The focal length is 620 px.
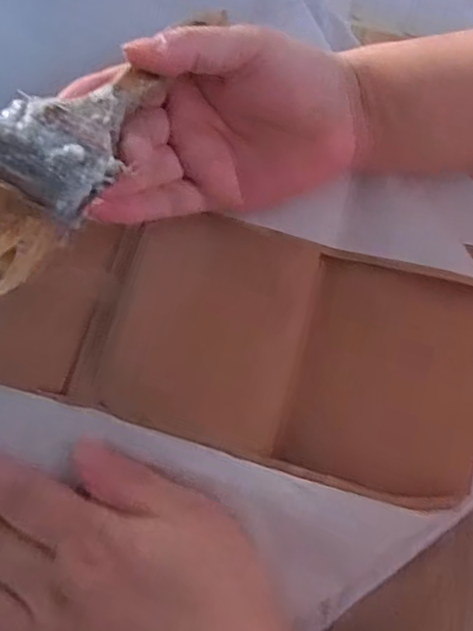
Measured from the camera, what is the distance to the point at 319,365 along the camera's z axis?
0.31 metres

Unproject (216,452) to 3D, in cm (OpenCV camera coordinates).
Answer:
(-0.7, 5.4, 28.9)

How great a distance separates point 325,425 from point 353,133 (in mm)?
135

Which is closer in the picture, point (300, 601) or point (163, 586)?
point (163, 586)

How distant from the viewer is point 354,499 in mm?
280

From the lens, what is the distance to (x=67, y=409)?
29.0 cm

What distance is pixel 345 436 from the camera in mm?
301

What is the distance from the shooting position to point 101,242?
11.42 inches

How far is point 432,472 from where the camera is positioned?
29.4 centimetres

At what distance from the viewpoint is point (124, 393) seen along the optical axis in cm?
29.0

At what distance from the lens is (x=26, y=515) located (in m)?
0.28

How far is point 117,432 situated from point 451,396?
0.15 m

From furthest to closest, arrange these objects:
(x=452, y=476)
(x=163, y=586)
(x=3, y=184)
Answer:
(x=452, y=476) > (x=163, y=586) > (x=3, y=184)

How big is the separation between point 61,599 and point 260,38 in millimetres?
232

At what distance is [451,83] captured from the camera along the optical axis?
10.32 inches

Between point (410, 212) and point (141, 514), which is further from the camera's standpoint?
point (410, 212)

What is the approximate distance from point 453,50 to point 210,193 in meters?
0.14

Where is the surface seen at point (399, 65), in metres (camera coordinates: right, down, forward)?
(0.077, -0.117, 0.267)

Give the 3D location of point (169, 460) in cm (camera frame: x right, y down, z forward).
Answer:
(-2.7, 5.7, 28.8)

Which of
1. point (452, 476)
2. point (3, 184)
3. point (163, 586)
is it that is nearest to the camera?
point (3, 184)

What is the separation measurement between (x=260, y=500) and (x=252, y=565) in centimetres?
2.5

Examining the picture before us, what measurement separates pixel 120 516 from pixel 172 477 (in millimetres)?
25

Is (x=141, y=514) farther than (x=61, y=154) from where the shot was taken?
Yes
